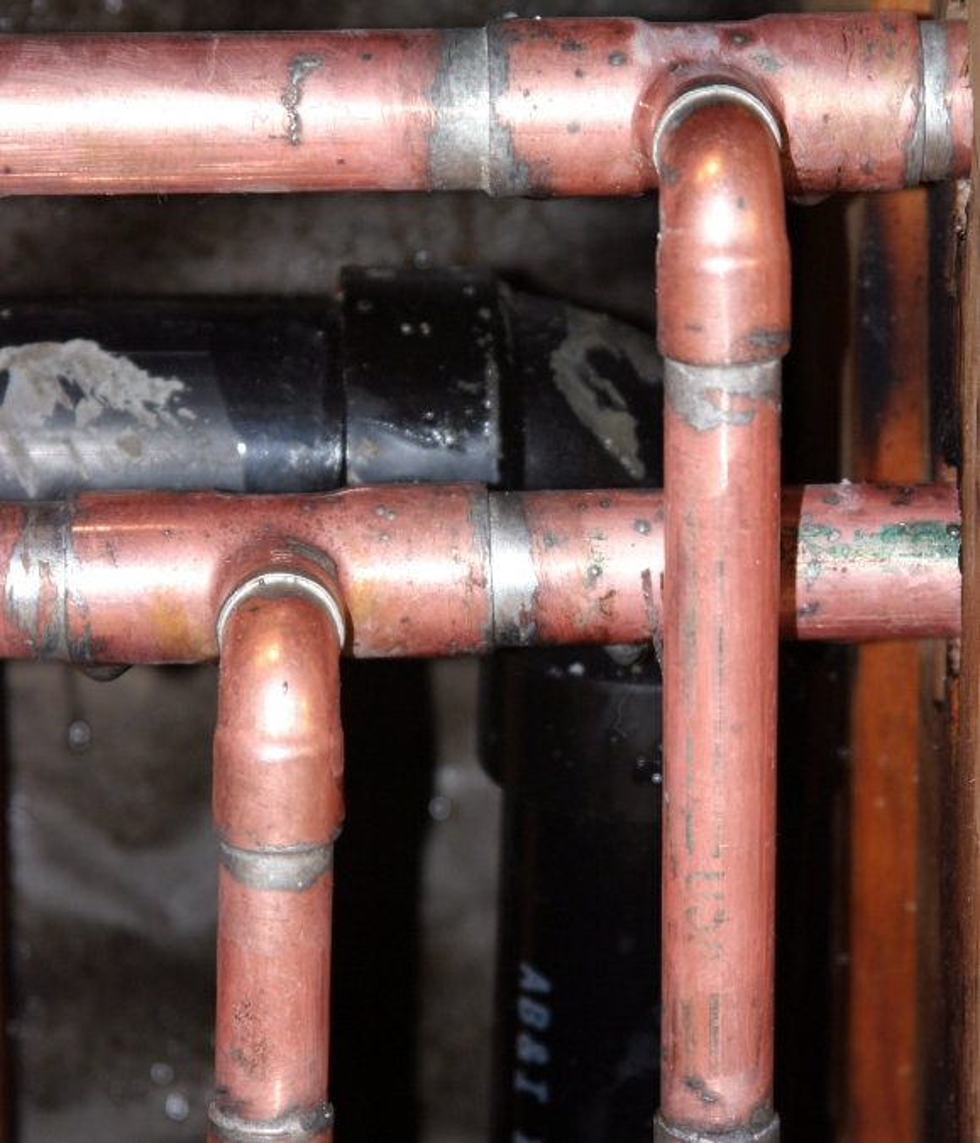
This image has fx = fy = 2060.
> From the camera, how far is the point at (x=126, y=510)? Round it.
31 cm
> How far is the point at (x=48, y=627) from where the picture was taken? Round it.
30 cm
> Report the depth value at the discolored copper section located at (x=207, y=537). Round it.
30 cm
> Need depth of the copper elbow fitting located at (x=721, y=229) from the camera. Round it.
27 cm
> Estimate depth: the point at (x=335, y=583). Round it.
30 cm
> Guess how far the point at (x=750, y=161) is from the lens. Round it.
27 cm
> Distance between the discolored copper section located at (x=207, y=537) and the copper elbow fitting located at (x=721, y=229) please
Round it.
9 cm
